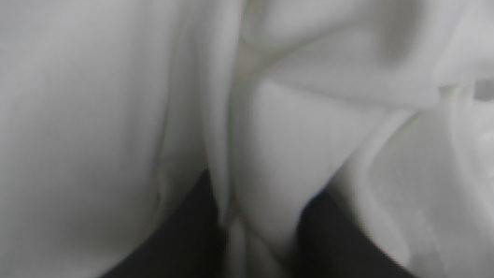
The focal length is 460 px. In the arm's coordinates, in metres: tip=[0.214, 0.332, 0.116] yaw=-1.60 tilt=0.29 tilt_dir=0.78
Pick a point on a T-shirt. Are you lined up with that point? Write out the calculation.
T-shirt: pixel (94, 65)
Where the gripper would land: (257, 202)
Gap right in the picture ≈ -0.042 m
Gap up in the picture ≈ 0.035 m
Picture right, in the arm's axes = (cos(yaw), sin(yaw)) = (cos(-1.60), sin(-1.60)) = (-0.029, -1.000)
Picture up, in the arm's axes = (-sin(yaw), cos(yaw)) = (1.000, -0.029)
Move = gap right × picture right + gap up × picture up = -0.042 × (-0.029, -1.000) + 0.035 × (1.000, -0.029) = (0.036, 0.041) m
New position = tip + move = (0.214, 0.332) + (0.036, 0.041) = (0.250, 0.373) m
Distance to move = √(0.036² + 0.041²) = 0.055 m
Lined up (within 0.02 m)? 0.055 ≥ 0.02, so no
